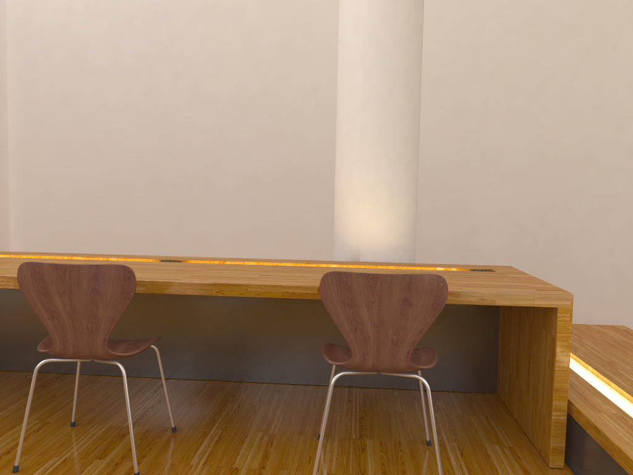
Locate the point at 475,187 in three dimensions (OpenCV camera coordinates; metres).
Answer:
(1.25, -0.40, 4.31)

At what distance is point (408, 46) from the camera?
2620mm

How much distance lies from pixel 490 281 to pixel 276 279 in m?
0.81

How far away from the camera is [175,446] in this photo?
78.5 inches

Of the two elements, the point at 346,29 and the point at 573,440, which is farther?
the point at 346,29

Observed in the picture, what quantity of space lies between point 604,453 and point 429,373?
40.3 inches

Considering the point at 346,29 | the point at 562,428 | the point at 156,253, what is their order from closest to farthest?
the point at 562,428 → the point at 346,29 → the point at 156,253

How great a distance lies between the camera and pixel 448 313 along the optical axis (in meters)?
2.59

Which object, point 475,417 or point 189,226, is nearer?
point 475,417

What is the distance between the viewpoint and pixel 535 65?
4211 millimetres

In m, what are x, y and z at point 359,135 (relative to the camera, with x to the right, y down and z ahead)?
(0.21, -0.49, 2.64)

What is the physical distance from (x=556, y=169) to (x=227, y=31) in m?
2.80

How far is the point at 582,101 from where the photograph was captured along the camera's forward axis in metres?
4.20

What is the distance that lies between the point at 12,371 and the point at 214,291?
1.55 metres

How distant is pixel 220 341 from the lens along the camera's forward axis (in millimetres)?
2688

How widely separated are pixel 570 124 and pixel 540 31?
745 mm

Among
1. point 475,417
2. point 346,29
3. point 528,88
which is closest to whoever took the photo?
point 475,417

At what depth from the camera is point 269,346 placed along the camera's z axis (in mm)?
2671

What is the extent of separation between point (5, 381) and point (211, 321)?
3.35 feet

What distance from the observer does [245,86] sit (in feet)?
14.4

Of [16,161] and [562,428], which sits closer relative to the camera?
[562,428]

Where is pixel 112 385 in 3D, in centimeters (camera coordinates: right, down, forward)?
(-97, 71, 261)

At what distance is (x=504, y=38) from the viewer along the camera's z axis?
4215mm
